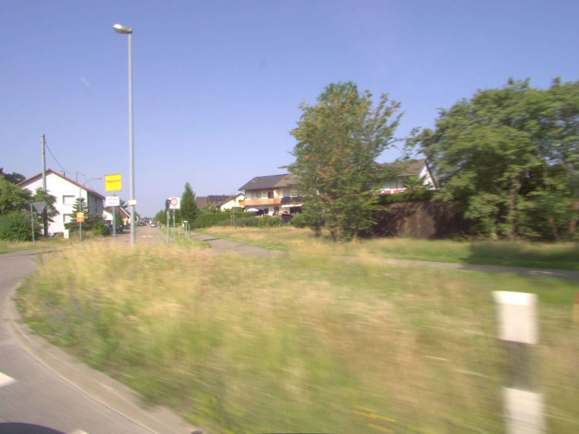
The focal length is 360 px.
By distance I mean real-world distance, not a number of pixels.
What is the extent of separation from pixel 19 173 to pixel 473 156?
9067 centimetres

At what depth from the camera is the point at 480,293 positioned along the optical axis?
5.80 m

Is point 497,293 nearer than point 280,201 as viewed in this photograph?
Yes

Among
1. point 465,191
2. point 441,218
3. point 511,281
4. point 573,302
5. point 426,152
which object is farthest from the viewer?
point 441,218

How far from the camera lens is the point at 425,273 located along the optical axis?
725cm

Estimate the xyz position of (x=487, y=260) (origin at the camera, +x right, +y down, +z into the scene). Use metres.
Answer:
(6.50, 1.37, 11.55)

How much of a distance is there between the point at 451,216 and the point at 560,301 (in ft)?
51.3

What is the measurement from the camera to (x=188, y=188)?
1168 inches

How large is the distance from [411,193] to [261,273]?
612 inches

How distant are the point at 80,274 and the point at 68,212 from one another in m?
57.5

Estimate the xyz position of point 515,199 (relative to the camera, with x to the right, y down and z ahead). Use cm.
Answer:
(1064, -79, 1655)

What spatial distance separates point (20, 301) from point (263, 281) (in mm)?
4137

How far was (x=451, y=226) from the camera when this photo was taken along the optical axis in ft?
66.5

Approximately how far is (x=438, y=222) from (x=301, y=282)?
50.0ft

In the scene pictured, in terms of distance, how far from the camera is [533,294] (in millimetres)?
5749

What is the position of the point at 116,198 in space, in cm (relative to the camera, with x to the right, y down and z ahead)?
(-681, -71, 1413)

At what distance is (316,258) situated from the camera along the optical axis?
9780mm

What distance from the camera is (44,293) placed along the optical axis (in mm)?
5311

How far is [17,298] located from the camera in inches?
237

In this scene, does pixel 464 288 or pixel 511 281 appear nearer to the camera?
pixel 464 288

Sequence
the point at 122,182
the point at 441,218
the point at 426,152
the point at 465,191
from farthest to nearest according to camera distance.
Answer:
the point at 441,218 > the point at 426,152 > the point at 465,191 > the point at 122,182

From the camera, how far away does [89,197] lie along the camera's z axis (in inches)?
2216

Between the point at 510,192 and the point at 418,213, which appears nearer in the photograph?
the point at 510,192
